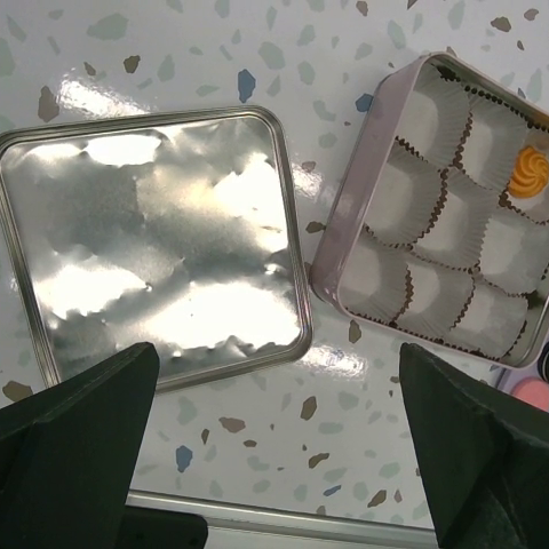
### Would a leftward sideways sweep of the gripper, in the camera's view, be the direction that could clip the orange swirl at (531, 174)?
No

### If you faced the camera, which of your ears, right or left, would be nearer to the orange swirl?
Left

